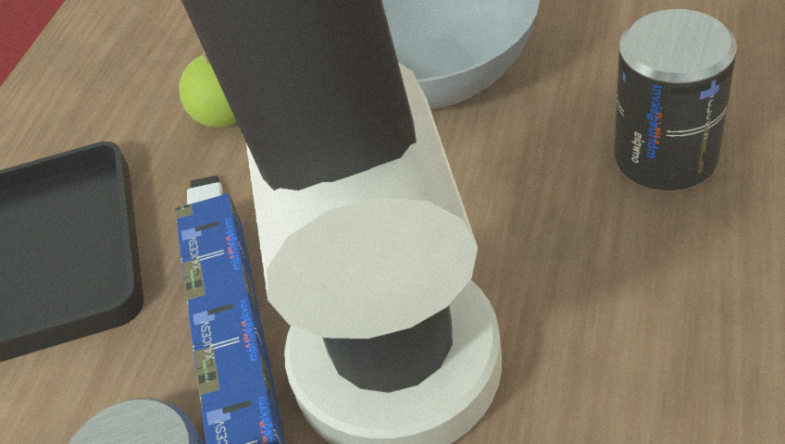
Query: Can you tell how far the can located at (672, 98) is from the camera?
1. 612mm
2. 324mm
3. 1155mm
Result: 1.
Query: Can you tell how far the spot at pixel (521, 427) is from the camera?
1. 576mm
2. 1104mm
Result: 1.
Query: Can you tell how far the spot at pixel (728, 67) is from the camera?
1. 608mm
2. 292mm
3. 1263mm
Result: 1.
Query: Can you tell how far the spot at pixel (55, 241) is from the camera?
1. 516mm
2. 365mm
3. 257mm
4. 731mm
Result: 4.
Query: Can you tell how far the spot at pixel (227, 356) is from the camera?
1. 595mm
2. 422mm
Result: 1.
